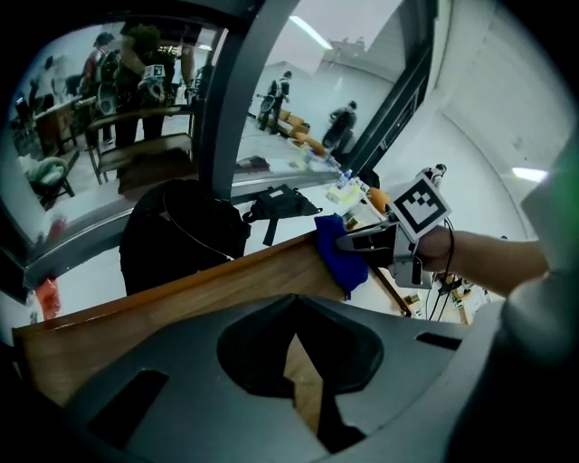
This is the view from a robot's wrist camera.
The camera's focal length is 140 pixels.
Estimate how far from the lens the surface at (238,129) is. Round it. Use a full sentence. The picture puts the surface at (238,129) at a depth of 31 centimetres.
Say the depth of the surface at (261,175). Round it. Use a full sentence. From where the picture was taken, the surface at (261,175) is about 77 centimetres away.
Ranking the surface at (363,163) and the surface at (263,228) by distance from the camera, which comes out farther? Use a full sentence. Of the pair the surface at (363,163) and the surface at (263,228), the one farther out is the surface at (363,163).
